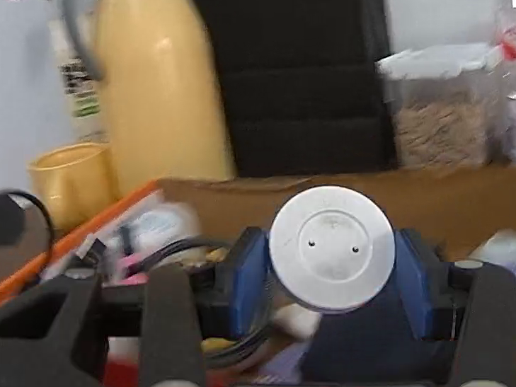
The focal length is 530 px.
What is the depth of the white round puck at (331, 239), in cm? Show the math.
Physical span ≈ 3.3 cm
Opposite edges: (331, 186), (331, 312)
Span in pixels = 312 − 186 = 126 px
Depth = focal length × physical span ÷ span in pixels = 530 × 3.3 ÷ 126 = 13.9 cm
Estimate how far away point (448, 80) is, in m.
0.538
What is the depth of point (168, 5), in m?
0.531
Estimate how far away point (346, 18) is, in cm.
57.5
